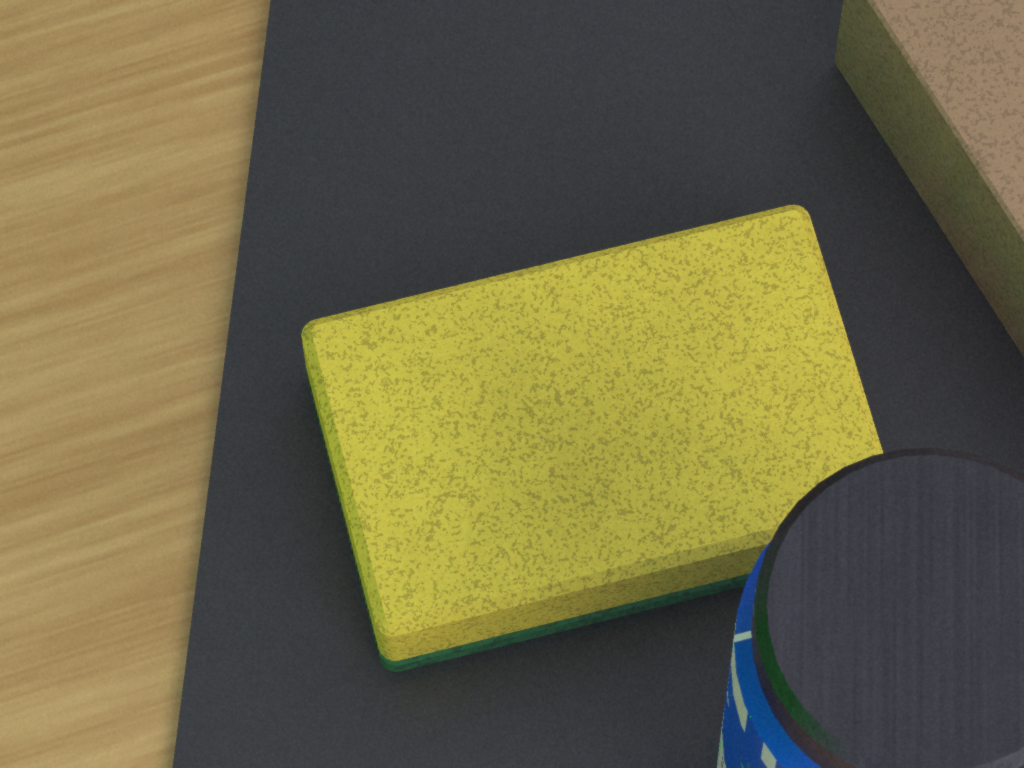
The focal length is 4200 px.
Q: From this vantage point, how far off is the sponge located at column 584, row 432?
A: Maybe 0.790m.
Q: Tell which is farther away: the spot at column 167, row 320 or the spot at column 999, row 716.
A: I think the spot at column 167, row 320.
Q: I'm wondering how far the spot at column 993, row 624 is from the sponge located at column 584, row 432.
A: approx 0.137m
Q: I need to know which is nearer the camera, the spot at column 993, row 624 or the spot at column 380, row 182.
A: The spot at column 993, row 624 is closer to the camera.
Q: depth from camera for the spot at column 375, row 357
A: Looks like 0.796m.
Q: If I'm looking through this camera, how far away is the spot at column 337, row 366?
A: About 0.796m from the camera.
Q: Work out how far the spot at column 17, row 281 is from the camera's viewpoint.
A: Around 0.832m.
